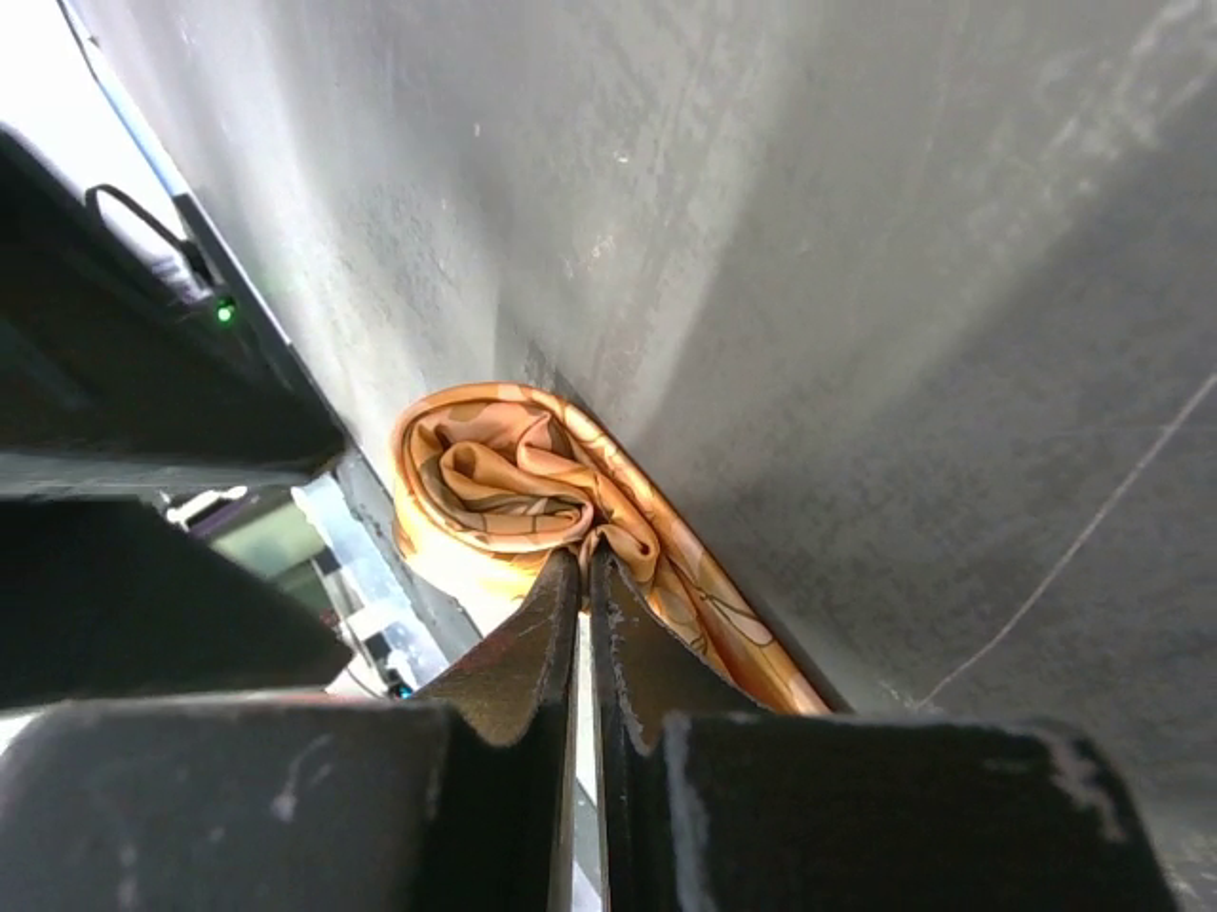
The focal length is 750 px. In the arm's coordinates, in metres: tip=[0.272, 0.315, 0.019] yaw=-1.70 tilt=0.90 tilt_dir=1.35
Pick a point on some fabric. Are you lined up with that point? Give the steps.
Fabric: pixel (508, 475)
Spot straight below the gripper: (623, 542)
Gap right in the picture ≈ -0.014 m
Gap up in the picture ≈ 0.020 m
Picture right, in the arm's axes = (cos(yaw), sin(yaw)) = (cos(-1.70), sin(-1.70)) = (-0.129, -0.992)
Picture up, in the arm's axes = (-sin(yaw), cos(yaw)) = (0.992, -0.129)
Move = gap right × picture right + gap up × picture up = -0.014 × (-0.129, -0.992) + 0.020 × (0.992, -0.129) = (0.022, 0.011) m
New position = tip + move = (0.272, 0.315) + (0.022, 0.011) = (0.294, 0.326) m
Distance to move = √(0.022² + 0.011²) = 0.025 m
Lined up (within 0.02 m)? 0.025 ≥ 0.02, so no
